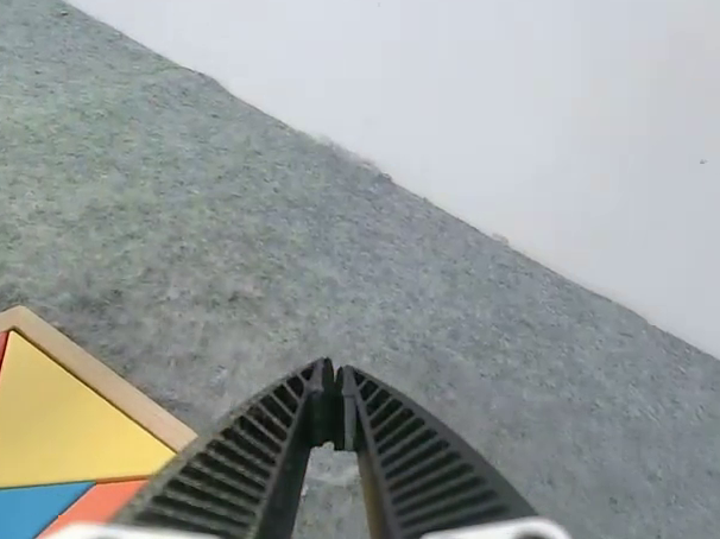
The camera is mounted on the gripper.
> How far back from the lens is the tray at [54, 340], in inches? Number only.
8.9
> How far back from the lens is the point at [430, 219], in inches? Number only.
16.0
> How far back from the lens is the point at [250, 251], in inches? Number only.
12.1
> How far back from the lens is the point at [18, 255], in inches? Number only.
9.9
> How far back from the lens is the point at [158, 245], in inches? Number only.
11.3
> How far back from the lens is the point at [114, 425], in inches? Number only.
8.2
